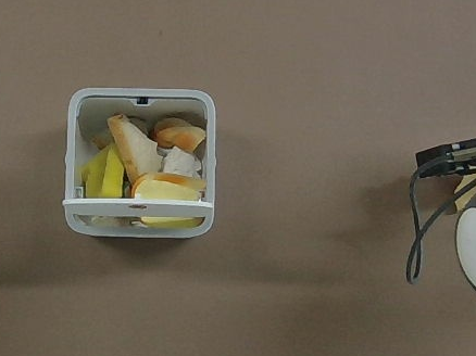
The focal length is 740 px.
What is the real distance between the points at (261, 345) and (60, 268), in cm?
24.8
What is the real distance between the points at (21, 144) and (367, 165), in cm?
41.4
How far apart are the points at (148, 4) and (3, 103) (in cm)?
21.2
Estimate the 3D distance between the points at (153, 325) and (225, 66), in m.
0.32
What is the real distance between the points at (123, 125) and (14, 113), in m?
0.15
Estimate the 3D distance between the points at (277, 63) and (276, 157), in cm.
11.5
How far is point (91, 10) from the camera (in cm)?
90.8
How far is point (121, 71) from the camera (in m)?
0.90
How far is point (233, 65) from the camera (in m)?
0.90
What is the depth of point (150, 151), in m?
0.84
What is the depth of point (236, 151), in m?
0.89
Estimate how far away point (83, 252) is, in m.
0.87
